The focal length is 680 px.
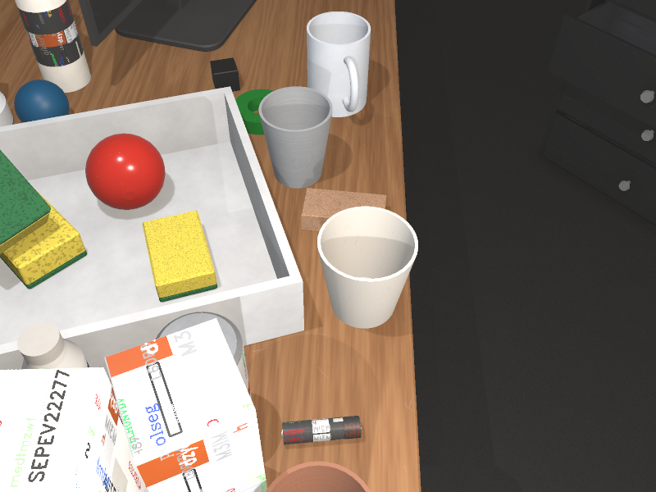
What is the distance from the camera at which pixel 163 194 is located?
76.5cm

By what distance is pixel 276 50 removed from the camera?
0.97 meters

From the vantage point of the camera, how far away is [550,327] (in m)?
1.59

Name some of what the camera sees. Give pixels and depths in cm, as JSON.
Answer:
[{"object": "sponge", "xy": [179, 256], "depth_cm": 66.7}, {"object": "cube", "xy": [225, 74], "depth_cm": 87.6}, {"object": "mug", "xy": [339, 60], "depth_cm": 80.3}, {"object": "box", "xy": [189, 413], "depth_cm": 37.3}]

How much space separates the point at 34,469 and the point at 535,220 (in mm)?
1644

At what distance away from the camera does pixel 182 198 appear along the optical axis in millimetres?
761

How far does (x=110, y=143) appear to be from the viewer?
698 millimetres

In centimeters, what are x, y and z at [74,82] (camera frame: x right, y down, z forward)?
(-33.3, -21.4, 88.9)

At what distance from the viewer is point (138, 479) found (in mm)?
458

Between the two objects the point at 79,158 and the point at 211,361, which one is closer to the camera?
the point at 211,361

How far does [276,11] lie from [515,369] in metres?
0.94

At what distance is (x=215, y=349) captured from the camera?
1.315 ft

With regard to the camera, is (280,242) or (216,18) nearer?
(280,242)

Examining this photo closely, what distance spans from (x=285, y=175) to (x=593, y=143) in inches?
51.71

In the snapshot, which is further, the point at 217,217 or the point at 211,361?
the point at 217,217

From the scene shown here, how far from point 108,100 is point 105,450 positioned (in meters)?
0.61

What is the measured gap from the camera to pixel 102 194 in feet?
2.31

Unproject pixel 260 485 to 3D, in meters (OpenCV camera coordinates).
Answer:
(-0.045, 0.159, 0.450)
